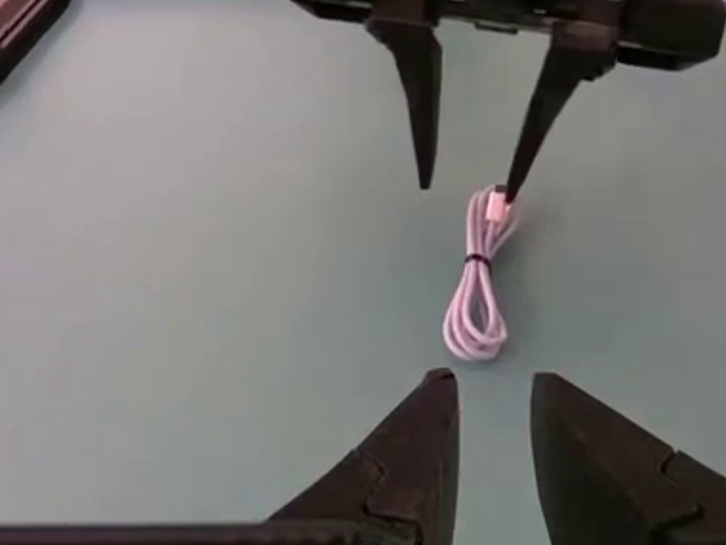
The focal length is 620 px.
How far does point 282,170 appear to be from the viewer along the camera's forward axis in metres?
0.420

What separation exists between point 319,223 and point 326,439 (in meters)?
0.141

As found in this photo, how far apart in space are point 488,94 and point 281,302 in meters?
0.212

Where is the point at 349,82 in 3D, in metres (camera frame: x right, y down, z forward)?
(-0.008, -0.141, 0.469)

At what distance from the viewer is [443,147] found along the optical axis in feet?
1.327

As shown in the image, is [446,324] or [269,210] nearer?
[446,324]

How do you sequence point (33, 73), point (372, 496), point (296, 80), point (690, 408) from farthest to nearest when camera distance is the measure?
point (33, 73) > point (296, 80) > point (690, 408) > point (372, 496)

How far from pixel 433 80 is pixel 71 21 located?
47.1cm

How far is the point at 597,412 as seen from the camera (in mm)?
84

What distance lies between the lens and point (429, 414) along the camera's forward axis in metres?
0.084

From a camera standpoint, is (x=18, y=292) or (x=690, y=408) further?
(x=18, y=292)

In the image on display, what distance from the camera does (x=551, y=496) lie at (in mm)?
85

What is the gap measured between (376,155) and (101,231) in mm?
182

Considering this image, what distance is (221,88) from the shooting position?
0.494 meters

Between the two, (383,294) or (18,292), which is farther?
(18,292)

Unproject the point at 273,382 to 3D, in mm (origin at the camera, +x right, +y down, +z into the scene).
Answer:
(-44, 55, 318)

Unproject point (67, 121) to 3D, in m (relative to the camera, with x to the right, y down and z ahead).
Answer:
(-0.223, -0.116, 0.503)

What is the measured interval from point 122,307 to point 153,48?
0.914 ft

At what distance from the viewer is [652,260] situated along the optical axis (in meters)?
0.317

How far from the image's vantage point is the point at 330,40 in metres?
0.509

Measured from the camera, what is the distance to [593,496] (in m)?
0.069

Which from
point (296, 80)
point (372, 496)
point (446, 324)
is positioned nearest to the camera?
point (372, 496)

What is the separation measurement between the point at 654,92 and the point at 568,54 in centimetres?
19.7
